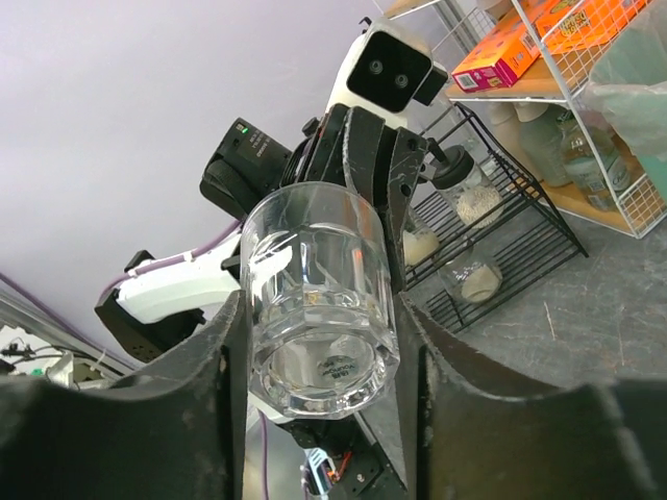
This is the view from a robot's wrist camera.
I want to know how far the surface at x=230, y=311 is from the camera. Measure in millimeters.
around 121 mm

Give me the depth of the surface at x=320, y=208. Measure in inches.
around 5.8 in

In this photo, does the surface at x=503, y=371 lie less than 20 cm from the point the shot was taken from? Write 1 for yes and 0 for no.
1

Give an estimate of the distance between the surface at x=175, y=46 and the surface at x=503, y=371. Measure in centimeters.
around 84.7 cm

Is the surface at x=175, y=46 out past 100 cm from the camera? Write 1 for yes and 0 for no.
0

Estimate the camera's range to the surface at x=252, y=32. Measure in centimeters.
around 76.9 cm

